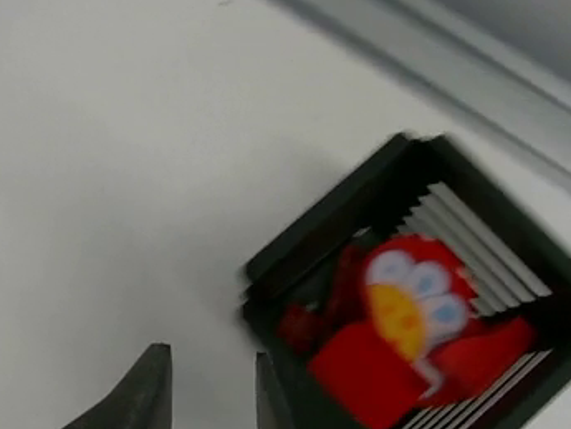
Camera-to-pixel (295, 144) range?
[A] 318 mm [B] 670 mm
[A] 318 mm
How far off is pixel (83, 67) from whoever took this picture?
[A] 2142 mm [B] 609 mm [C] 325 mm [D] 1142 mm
[C] 325 mm
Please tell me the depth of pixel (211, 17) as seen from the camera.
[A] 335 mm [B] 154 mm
[A] 335 mm
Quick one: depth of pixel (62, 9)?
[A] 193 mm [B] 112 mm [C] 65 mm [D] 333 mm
[D] 333 mm
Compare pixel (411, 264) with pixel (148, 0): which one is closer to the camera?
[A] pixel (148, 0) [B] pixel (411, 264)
[B] pixel (411, 264)
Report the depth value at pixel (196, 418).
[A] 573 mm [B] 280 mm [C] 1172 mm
[B] 280 mm
